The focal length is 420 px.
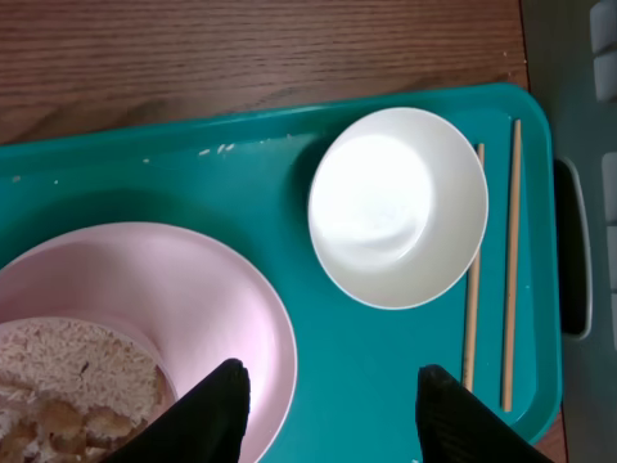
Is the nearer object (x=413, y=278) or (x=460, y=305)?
(x=413, y=278)

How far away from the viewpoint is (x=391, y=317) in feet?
1.009

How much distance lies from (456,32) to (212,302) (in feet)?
0.827

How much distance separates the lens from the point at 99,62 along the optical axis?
24.0 cm

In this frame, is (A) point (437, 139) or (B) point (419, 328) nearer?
(A) point (437, 139)

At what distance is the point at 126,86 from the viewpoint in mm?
245

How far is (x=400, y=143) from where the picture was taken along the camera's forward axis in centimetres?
27.8

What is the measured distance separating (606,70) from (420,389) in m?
0.283

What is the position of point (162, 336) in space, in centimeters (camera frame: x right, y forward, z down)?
(-9.0, 26.3, 6.5)

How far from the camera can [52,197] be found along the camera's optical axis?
241 mm

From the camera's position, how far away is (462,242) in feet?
0.891

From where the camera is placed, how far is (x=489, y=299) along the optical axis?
0.329 m

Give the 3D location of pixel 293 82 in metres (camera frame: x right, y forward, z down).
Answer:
(-0.009, 0.268, -0.095)

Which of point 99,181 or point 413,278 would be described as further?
point 413,278

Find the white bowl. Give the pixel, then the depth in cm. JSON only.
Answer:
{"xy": [397, 205], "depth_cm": 29.4}

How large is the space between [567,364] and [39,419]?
396 millimetres

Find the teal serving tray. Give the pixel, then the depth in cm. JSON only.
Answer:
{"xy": [90, 167], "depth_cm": 24.4}

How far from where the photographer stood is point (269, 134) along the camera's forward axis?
0.868ft

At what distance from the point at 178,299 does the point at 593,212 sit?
30.2 centimetres

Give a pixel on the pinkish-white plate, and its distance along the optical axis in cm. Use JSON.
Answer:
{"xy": [166, 290], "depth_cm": 25.6}
